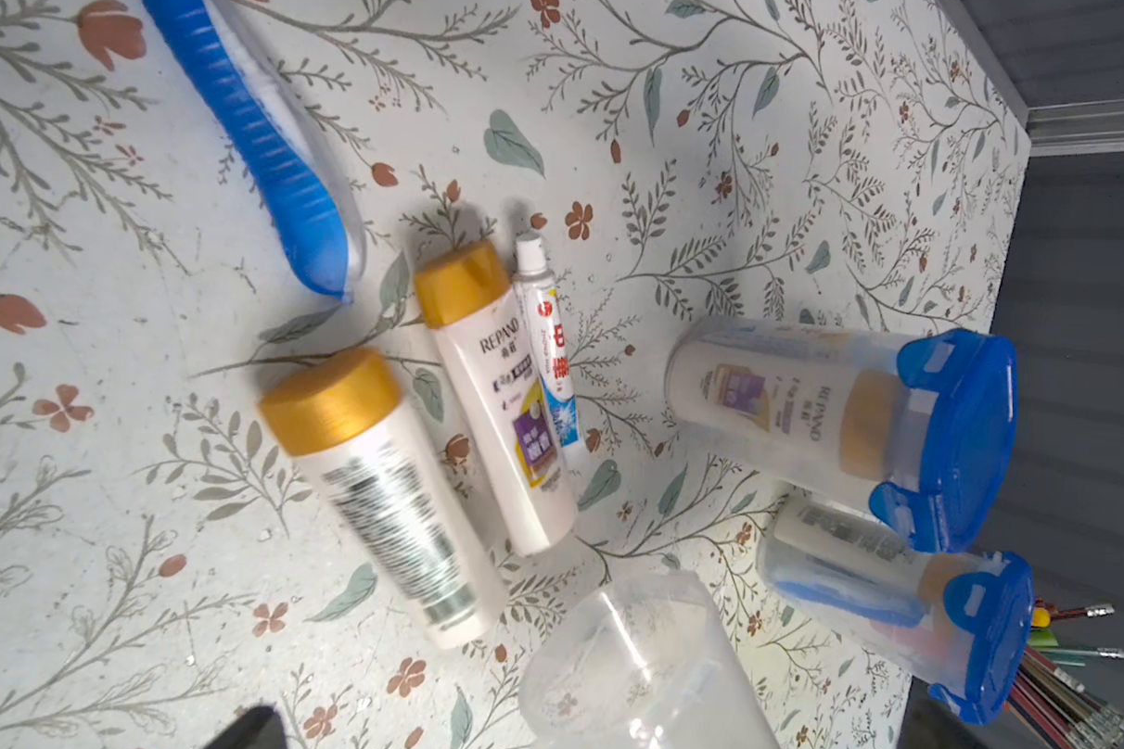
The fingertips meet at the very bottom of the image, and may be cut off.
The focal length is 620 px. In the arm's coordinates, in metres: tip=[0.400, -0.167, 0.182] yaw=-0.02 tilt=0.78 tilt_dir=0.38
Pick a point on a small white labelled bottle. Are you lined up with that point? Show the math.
Small white labelled bottle: pixel (341, 413)
Going straight down, the gripper lands at: (264, 468)
Error right in the image ≈ 0.013 m
Error up in the image ≈ 0.023 m
Image right, in the arm's axes = (cos(yaw), sin(yaw)) = (cos(-0.02), sin(-0.02)) = (1.000, -0.020)
Image up, in the arm's axes = (-sin(yaw), cos(yaw)) = (0.020, 1.000)
Move = error right × image right + error up × image up = 0.013 × (1.000, -0.020) + 0.023 × (0.020, 1.000) = (0.013, 0.023) m
Goal = tip + move = (0.400, -0.167) + (0.013, 0.023) = (0.413, -0.144) m
Distance to move = √(0.013² + 0.023²) = 0.026 m
Lined up (within 0.02 m)? 0.026 ≥ 0.02, so no
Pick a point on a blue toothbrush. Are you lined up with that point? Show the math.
Blue toothbrush: pixel (304, 189)
Going straight down, the gripper lands at: (264, 468)
Error right in the image ≈ 0.013 m
Error up in the image ≈ 0.085 m
Image right, in the arm's axes = (cos(yaw), sin(yaw)) = (cos(-0.02), sin(-0.02)) = (1.000, -0.020)
Image up, in the arm's axes = (-sin(yaw), cos(yaw)) = (0.020, 1.000)
Move = error right × image right + error up × image up = 0.013 × (1.000, -0.020) + 0.085 × (0.020, 1.000) = (0.015, 0.085) m
Goal = tip + move = (0.400, -0.167) + (0.015, 0.085) = (0.415, -0.082) m
Distance to move = √(0.015² + 0.085²) = 0.086 m
Lined up (within 0.02 m)? 0.086 ≥ 0.02, so no
